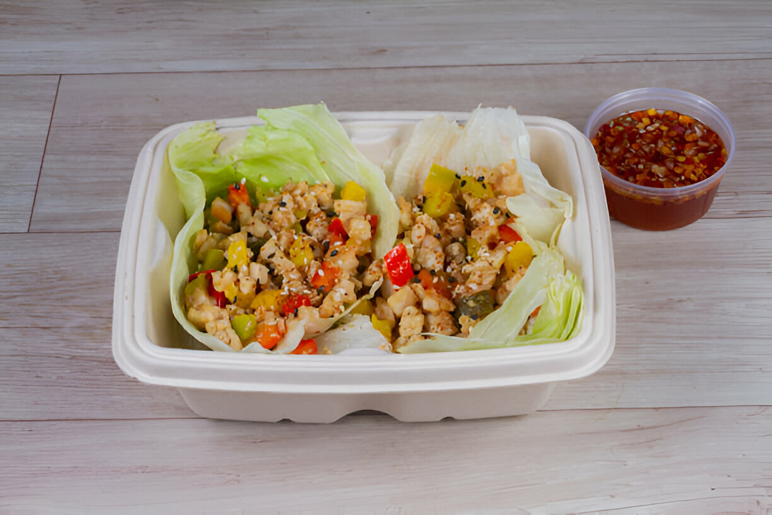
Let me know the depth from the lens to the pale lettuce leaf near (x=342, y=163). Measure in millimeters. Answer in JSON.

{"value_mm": 557}

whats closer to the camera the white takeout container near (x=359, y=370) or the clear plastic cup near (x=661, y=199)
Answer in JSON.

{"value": "white takeout container"}

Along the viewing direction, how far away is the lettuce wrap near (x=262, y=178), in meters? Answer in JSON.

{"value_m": 0.566}

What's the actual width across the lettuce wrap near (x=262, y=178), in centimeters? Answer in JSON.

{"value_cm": 9.8}

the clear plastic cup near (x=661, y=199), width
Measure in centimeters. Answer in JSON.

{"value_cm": 7.4}

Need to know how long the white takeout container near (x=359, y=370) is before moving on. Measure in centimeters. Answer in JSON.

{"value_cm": 21.3}

